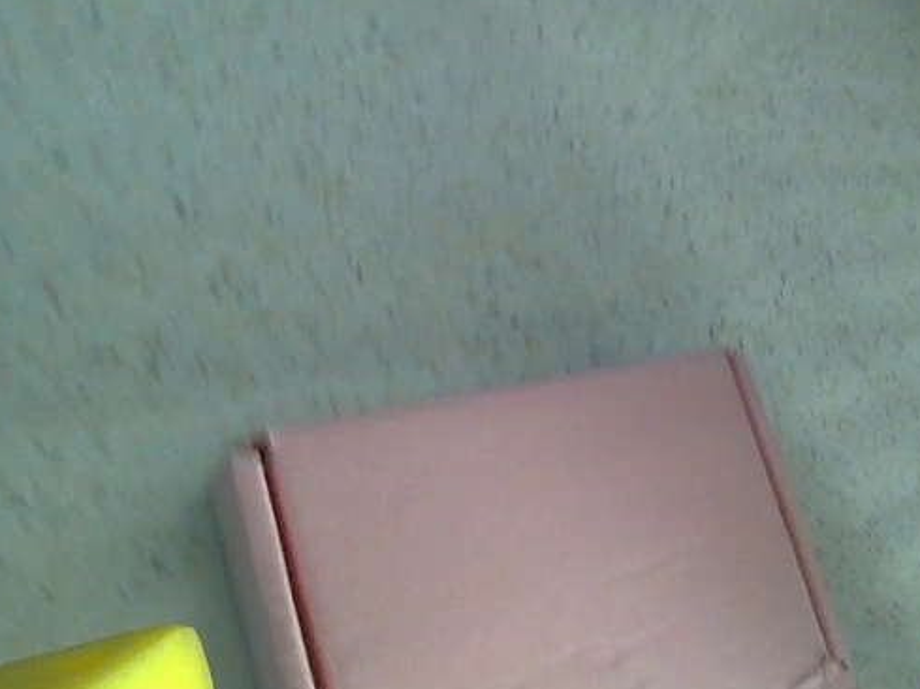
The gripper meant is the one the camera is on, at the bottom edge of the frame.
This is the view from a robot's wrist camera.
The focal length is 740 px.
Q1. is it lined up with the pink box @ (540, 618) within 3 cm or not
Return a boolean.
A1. false

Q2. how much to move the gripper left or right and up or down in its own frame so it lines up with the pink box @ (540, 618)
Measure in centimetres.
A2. 0.6 cm left; 4.8 cm down

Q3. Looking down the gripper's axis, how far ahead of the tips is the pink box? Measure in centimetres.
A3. around 5.9 cm

